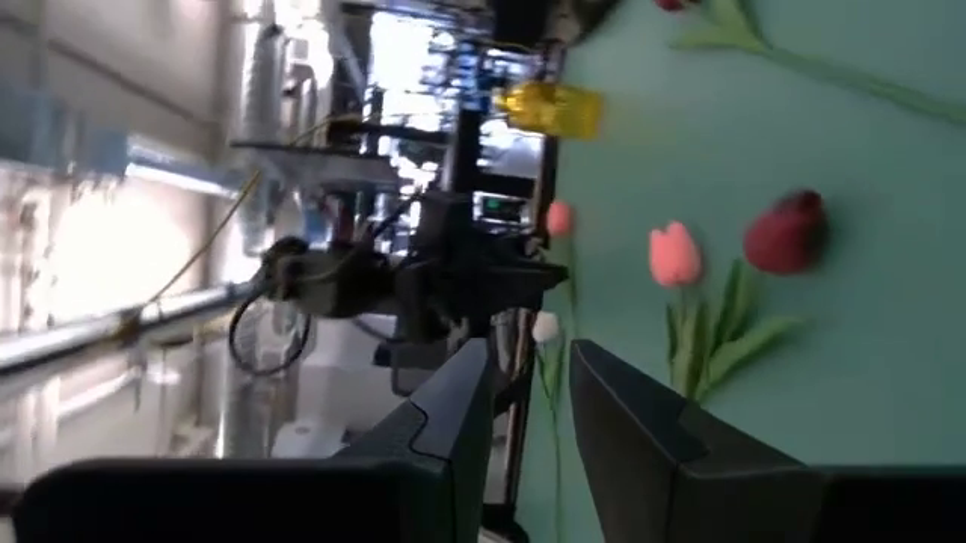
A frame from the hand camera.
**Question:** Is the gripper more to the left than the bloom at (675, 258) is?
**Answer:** Yes

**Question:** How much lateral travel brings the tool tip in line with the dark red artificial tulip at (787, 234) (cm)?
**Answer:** Right by 13.1 cm

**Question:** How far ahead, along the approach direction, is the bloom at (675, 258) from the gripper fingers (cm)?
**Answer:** 23.0 cm

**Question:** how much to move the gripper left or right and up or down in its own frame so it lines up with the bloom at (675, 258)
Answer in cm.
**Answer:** Right by 12.0 cm / down by 5.4 cm

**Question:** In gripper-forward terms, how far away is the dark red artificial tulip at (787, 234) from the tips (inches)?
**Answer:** 5.0 in

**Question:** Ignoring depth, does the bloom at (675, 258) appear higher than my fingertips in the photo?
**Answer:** Yes

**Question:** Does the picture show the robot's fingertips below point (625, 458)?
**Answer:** No

